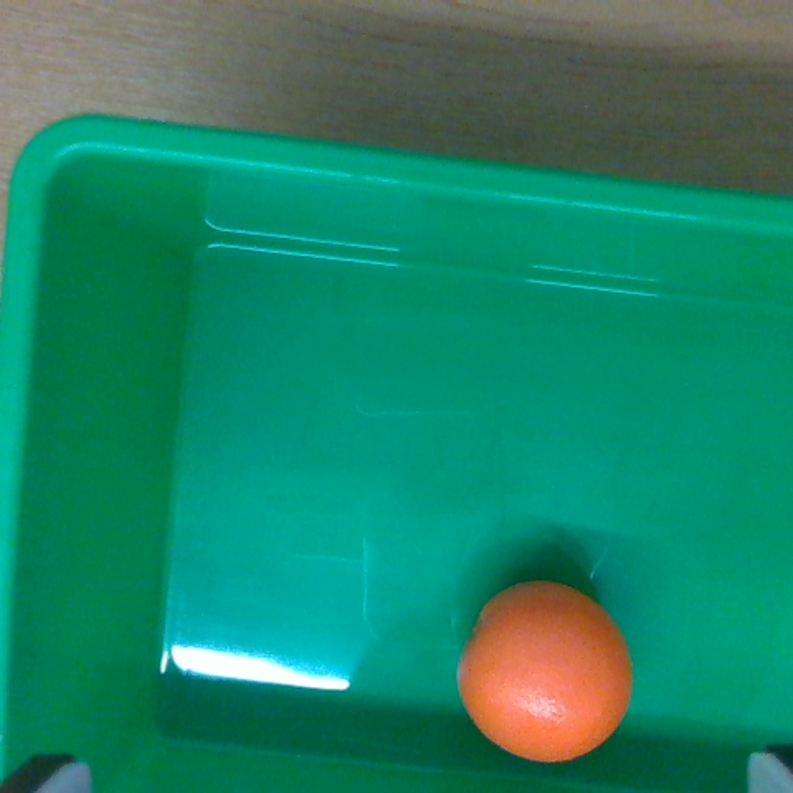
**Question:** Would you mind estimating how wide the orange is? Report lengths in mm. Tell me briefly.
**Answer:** Looks like 67 millimetres.

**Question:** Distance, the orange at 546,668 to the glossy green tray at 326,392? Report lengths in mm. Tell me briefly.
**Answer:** Looks like 150 millimetres.

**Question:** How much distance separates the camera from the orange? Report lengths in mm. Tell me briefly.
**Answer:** Estimated at 394 millimetres.

